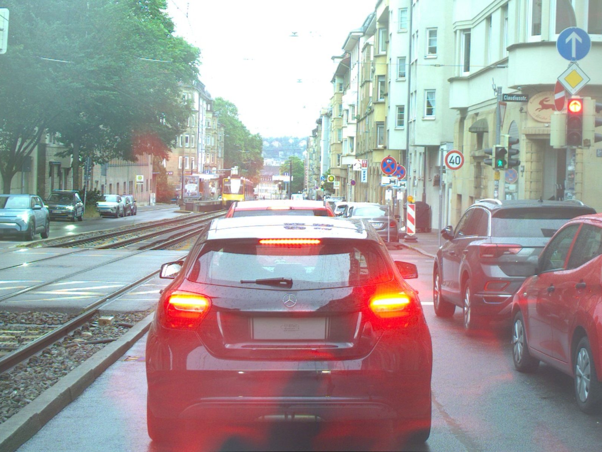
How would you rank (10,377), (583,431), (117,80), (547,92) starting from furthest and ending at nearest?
(117,80) → (547,92) → (10,377) → (583,431)

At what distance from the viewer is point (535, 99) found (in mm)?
32286

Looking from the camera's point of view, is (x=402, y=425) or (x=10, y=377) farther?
(x=10, y=377)

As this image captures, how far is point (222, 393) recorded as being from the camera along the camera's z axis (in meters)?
7.51

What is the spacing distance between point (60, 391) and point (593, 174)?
85.4ft

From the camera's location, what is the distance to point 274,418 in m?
7.58

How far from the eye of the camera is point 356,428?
7.49 meters

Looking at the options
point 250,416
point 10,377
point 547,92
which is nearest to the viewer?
point 250,416

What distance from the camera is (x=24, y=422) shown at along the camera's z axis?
8435mm

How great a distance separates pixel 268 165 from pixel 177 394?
1.44 metres

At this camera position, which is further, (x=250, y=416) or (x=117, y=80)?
(x=117, y=80)

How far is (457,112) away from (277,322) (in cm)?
4983

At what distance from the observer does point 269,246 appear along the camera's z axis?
7691 mm

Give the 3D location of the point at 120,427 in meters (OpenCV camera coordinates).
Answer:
(-1.22, 1.35, 8.72)

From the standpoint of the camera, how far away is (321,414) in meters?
7.51

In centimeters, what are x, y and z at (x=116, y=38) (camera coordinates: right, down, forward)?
(-843, -849, 5903)

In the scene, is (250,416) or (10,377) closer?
(250,416)

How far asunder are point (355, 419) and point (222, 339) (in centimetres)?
91

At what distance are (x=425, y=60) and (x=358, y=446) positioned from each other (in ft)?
173

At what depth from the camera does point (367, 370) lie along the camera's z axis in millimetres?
7557

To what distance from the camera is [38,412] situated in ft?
29.0

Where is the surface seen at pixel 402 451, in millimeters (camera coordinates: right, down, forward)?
(605, 1337, 7722)

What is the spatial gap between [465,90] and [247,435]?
138 ft
